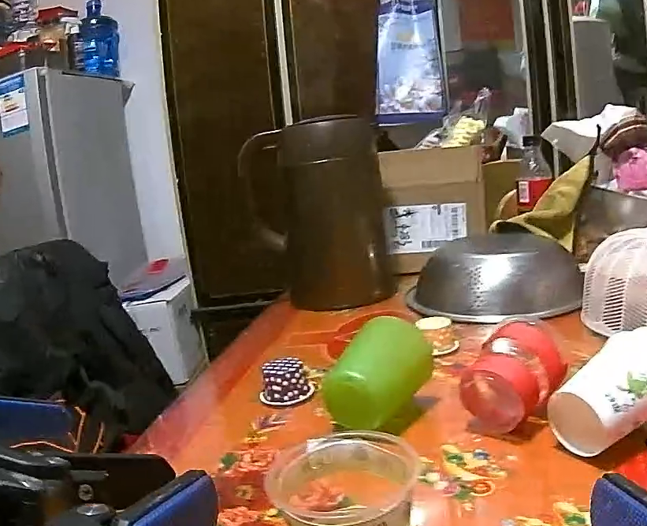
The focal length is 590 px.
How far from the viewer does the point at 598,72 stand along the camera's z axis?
1.242m

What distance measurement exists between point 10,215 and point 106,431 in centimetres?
73.3

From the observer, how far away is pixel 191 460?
44.3cm

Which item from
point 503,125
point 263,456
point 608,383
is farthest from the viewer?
point 503,125

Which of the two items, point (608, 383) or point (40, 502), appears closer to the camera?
point (40, 502)

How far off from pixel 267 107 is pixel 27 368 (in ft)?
2.658

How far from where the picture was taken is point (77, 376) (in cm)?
118.2

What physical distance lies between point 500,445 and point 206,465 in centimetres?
22.6

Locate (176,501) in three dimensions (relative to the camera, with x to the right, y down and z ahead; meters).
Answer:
(-0.030, 0.046, 0.107)

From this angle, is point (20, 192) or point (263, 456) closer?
point (263, 456)

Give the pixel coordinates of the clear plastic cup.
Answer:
(347, 517)

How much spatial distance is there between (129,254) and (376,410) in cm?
163.4

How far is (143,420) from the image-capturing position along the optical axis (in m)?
1.173

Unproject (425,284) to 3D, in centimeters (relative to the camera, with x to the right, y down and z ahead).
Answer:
(13.0, 2.7, 74.7)

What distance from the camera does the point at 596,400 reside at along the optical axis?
0.338 metres

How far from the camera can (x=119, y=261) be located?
1.810 m

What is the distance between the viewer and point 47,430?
246mm

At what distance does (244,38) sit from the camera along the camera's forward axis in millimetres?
1358

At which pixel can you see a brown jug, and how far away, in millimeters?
(331, 214), 775 millimeters
